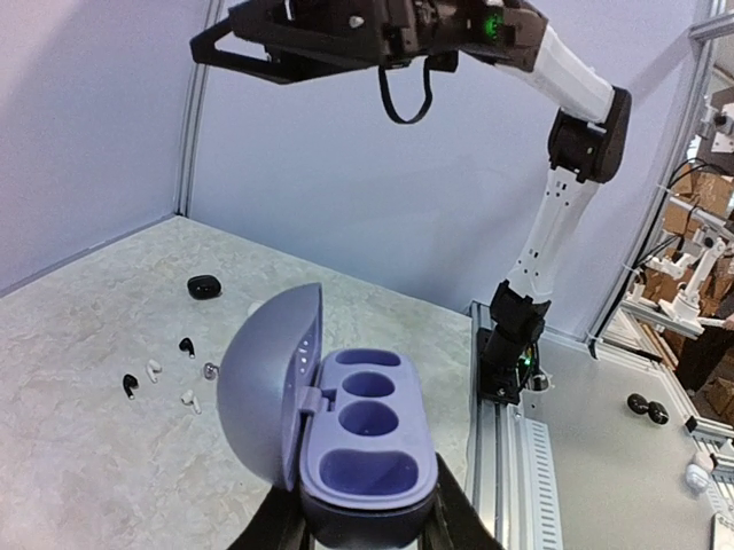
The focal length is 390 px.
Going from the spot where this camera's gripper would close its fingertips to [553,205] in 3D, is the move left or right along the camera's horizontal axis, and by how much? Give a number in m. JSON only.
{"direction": "right", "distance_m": 0.255}

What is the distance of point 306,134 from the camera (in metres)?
0.777

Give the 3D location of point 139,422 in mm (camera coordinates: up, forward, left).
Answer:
(-165, 353, 243)

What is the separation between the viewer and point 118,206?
69.7cm

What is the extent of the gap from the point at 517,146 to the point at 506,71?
0.391 metres

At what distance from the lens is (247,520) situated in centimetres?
29.5

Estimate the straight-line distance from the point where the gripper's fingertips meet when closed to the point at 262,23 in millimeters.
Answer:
195

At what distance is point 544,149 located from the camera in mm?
671

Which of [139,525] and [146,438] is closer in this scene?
[139,525]

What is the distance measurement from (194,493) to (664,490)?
2.082 feet

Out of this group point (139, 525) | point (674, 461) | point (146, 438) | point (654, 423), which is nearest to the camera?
point (139, 525)

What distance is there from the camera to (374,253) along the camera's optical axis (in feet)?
2.720

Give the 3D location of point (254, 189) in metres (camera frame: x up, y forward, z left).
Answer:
(0.182, 0.852, 0.249)

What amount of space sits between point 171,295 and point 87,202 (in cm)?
27.3

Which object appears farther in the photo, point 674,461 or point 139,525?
point 674,461

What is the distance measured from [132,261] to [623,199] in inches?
37.42

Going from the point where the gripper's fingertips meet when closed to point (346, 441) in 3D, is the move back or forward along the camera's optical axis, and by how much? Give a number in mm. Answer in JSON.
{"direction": "back", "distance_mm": 22}

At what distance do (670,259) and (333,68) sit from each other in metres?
1.295

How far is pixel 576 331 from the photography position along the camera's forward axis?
0.784 m

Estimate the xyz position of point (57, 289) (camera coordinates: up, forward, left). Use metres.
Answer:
(-0.031, 0.488, 0.484)

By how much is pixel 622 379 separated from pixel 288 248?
790mm

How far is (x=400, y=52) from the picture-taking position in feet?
0.652

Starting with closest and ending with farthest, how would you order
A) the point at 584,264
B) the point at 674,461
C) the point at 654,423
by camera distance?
the point at 674,461 → the point at 654,423 → the point at 584,264

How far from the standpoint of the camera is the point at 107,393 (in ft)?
1.205

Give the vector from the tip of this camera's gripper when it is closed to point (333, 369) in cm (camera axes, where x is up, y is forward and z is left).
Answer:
(2.8, 0.2, 0.8)

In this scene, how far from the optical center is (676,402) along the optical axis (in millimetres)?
628
